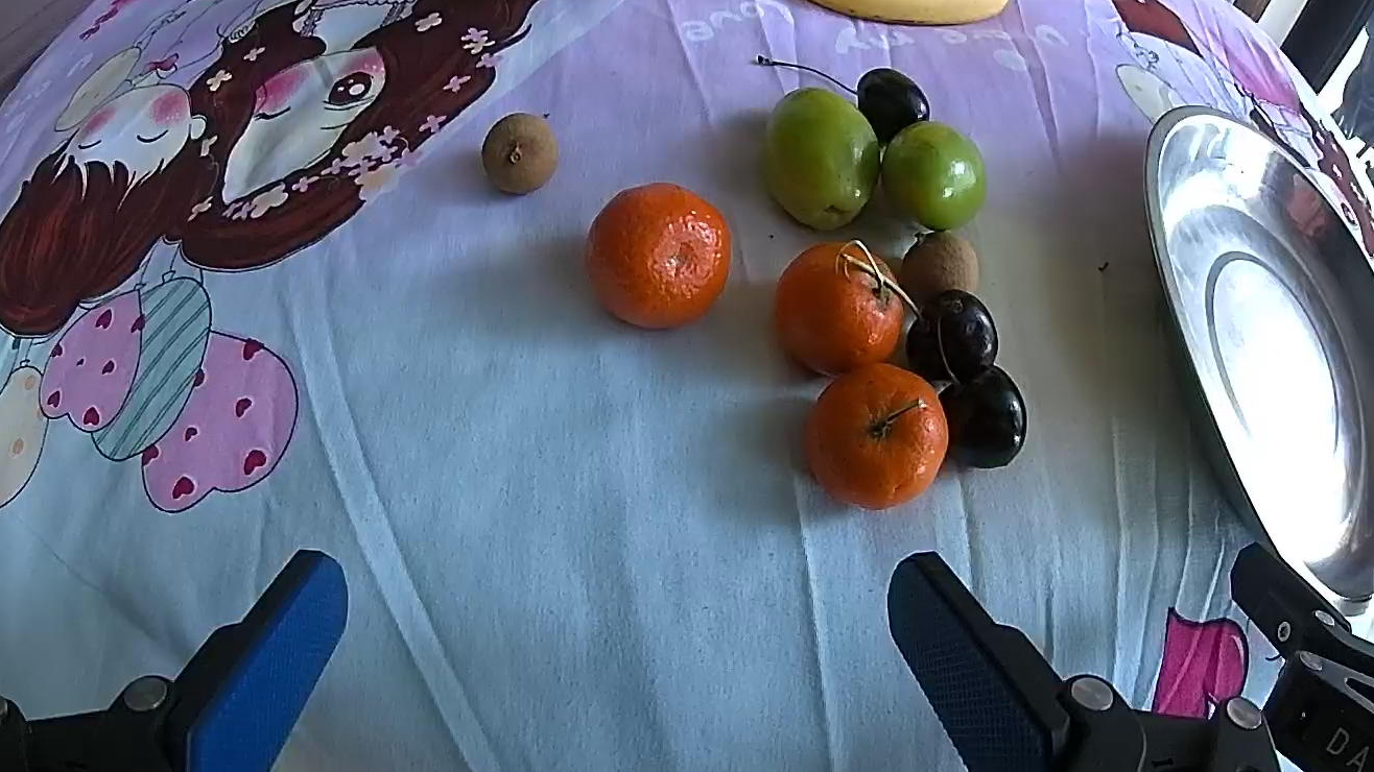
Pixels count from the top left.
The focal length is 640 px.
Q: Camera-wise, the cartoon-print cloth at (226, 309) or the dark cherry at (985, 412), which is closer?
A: The dark cherry is in front.
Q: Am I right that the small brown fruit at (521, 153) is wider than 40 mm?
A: No
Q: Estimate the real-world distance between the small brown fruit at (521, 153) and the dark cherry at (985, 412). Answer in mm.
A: I get 159 mm.
